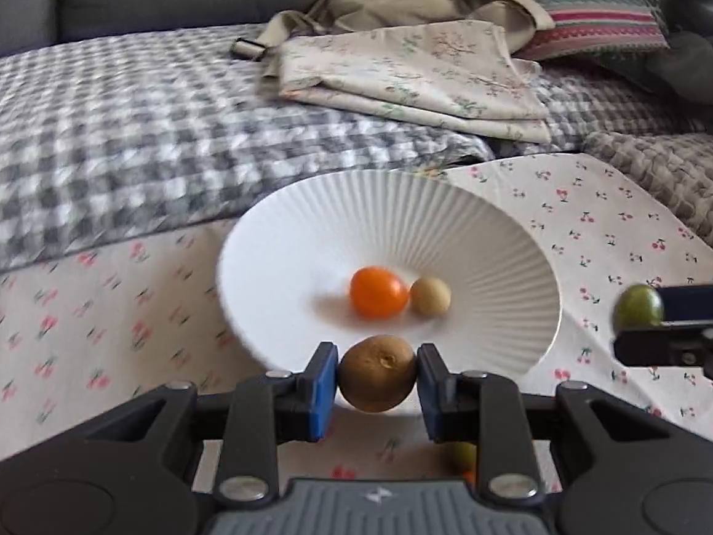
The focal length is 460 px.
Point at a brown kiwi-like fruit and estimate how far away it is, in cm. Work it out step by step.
Location: (375, 375)
Opposite edges: (373, 336), (379, 412)
Size in pixels = √((379 − 373)² + (412 − 336)²) = 76 px
Physical size ≈ 2.3 cm
Distance from the camera = focal length × physical size ÷ size in pixels = 460 × 2.3 ÷ 76 = 13.9 cm
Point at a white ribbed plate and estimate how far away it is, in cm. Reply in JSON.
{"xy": [290, 258], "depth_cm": 30.3}
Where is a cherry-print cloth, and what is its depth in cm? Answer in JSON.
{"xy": [2, 364], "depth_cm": 22.0}
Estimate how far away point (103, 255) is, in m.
0.305
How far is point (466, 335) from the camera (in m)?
0.277
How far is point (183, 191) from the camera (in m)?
0.340
